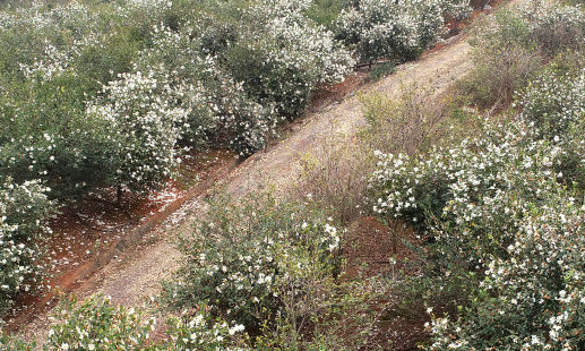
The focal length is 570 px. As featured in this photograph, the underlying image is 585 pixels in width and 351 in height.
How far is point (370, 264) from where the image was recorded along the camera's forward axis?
1133 cm

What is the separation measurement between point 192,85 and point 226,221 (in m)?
8.90

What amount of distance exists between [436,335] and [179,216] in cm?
872

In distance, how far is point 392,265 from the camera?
1011 cm

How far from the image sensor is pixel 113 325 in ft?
22.1

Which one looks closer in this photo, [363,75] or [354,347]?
[354,347]

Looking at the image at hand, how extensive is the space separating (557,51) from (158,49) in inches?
488

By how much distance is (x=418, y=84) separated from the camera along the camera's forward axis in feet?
62.6

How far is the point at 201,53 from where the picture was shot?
66.5 feet

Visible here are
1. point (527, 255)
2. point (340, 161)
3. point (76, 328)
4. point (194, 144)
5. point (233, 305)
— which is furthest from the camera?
point (194, 144)

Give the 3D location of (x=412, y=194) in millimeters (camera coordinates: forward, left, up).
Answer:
(10008, -2103, -352)

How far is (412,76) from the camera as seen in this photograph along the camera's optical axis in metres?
20.5

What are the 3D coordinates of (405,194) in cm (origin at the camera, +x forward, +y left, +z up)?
(1001, -199, -35)

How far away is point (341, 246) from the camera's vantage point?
33.7ft

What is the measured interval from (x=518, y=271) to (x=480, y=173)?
106 inches

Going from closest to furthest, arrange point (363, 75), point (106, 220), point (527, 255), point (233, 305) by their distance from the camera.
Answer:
point (527, 255), point (233, 305), point (106, 220), point (363, 75)

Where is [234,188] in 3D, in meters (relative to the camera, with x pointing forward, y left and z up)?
(15.09, 1.54, -0.38)

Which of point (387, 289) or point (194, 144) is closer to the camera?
point (387, 289)

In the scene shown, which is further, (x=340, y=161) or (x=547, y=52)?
(x=547, y=52)

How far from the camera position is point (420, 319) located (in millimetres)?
9657

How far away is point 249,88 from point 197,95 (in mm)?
2419

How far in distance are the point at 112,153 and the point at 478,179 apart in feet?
28.0

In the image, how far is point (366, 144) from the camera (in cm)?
1214
